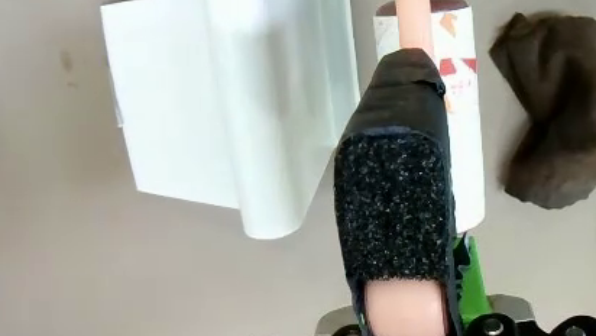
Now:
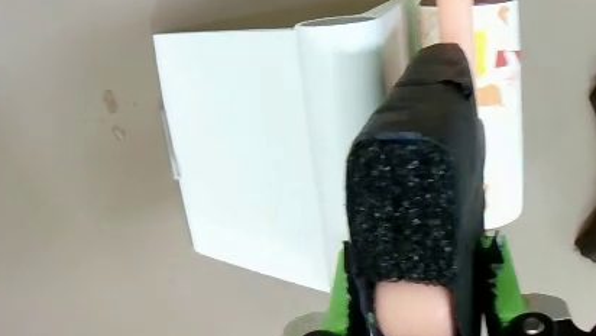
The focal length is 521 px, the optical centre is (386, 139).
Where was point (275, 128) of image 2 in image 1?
[195, 66]
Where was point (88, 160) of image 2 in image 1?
[48, 112]
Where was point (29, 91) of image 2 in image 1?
out of view
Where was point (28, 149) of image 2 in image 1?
out of view
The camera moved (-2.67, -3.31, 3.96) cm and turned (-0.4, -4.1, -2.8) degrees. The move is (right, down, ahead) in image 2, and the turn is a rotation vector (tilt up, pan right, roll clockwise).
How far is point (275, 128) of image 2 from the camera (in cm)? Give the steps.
Same point in image 1: (195, 66)
Lens distortion: too large to triangulate
Depth: about 18.2 cm
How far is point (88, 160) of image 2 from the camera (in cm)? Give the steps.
Same point in image 1: (48, 112)
Lens distortion: too large to triangulate
Depth: about 20.5 cm
